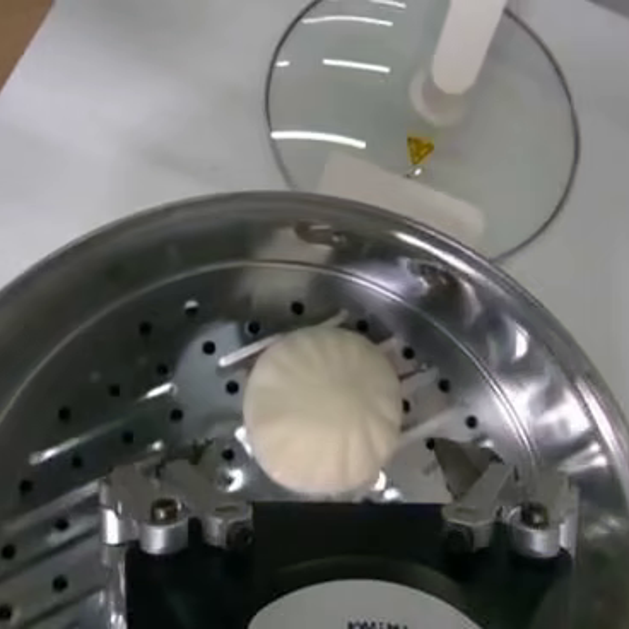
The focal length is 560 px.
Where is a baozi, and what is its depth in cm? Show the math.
Pixel: (323, 411)
Endpoints: (243, 409), (402, 409)
Apparent size = 402 − 243 = 159 px
True size ≈ 7.0 cm
Distance = focal length × true size / apparent size = 560 × 7.0 / 159 = 24.7 cm
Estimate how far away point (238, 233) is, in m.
0.238
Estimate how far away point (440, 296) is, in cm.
26.5
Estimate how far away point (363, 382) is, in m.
0.239
